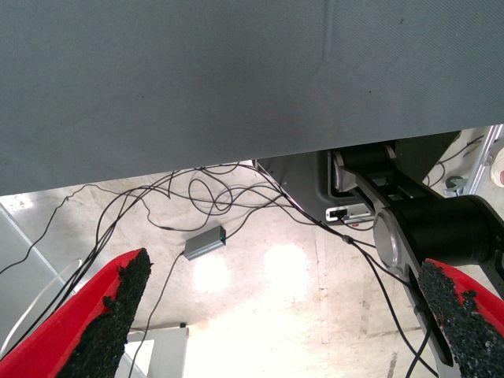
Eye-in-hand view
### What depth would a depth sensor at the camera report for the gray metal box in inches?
55.2 inches

